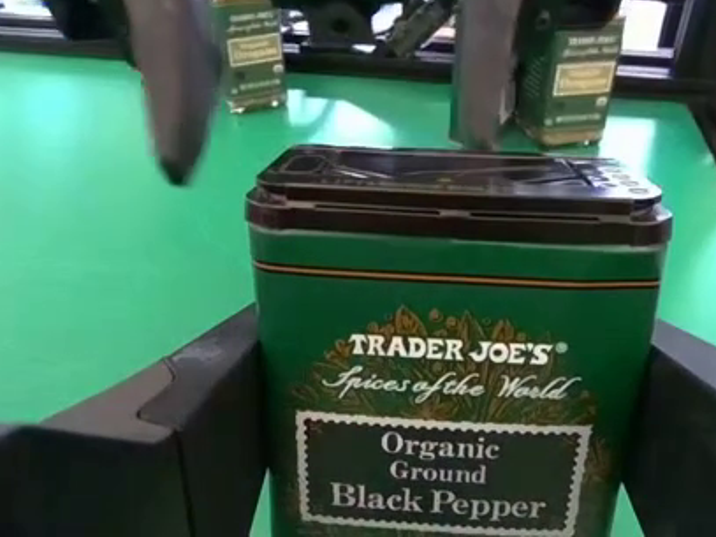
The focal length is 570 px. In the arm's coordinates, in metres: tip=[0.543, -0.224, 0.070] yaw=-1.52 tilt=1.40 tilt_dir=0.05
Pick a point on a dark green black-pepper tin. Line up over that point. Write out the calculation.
Dark green black-pepper tin: pixel (458, 363)
Going straight down, the gripper lands at: (437, 326)
Gap right in the image ≈ 0.000 m
Gap up in the image ≈ -0.028 m
Image right, in the arm's axes = (cos(yaw), sin(yaw)) = (cos(-1.52), sin(-1.52)) = (0.051, -0.999)
Image up, in the arm's axes = (-sin(yaw), cos(yaw)) = (0.999, 0.051)
Move = gap right · image right + gap up · image up = 0.000 · (0.051, -0.999) + (-0.028) · (0.999, 0.051) = (-0.028, -0.001) m
New position = tip + move = (0.543, -0.224) + (-0.028, -0.001) = (0.515, -0.225) m
Length of the move = √((-0.028)² + (-0.001)²) = 0.028 m
Lined up already (within 0.02 m)? 0.028 ≥ 0.02, so no
